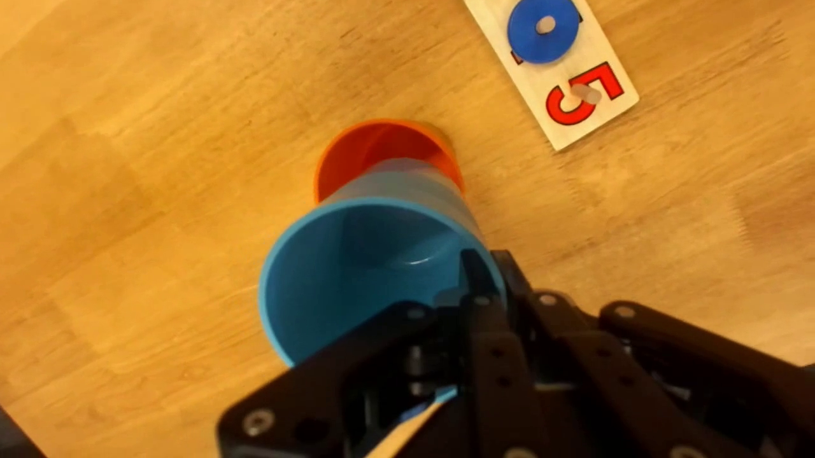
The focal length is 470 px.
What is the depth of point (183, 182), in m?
0.34
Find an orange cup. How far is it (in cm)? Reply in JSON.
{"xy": [352, 151], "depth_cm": 25.1}
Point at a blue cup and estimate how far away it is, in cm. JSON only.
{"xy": [363, 256], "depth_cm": 22.8}
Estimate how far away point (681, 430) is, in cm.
7.3
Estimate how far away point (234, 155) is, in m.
0.33
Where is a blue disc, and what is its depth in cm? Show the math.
Location: (538, 48)
Opposite edges: (507, 31), (577, 31)
Apparent span = 577 - 507 = 70 px
True span: about 3.7 cm
Depth = focal length * true span / apparent span = 470 * 3.7 / 70 = 24.8 cm
